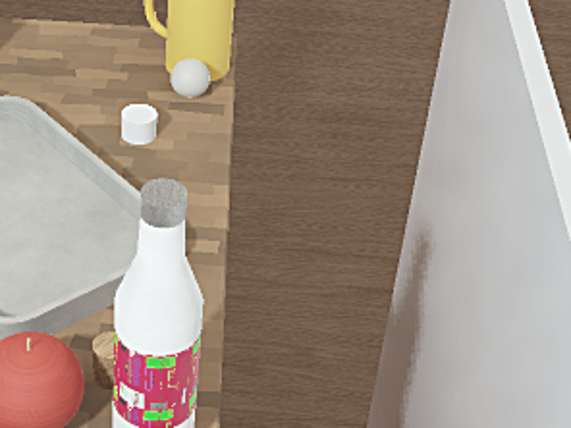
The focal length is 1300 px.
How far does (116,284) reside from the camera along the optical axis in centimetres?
106.3

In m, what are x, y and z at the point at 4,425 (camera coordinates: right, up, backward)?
(-0.200, -0.152, -0.920)

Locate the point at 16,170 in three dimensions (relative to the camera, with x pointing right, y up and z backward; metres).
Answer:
(-0.250, 0.040, -1.196)

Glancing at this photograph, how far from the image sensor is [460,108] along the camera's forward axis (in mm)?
1326

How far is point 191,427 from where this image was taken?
950 mm

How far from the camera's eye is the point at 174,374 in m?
0.891

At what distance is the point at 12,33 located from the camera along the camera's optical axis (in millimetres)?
1386

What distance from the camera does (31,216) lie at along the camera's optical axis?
3.761 feet

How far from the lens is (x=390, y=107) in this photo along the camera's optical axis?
9.732 feet

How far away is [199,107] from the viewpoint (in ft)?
4.293

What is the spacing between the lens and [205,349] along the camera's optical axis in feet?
3.427
